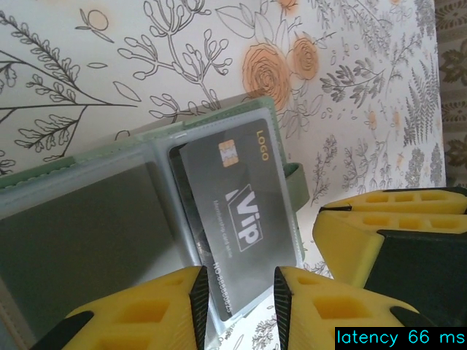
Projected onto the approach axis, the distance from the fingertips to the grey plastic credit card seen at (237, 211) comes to 43 mm.
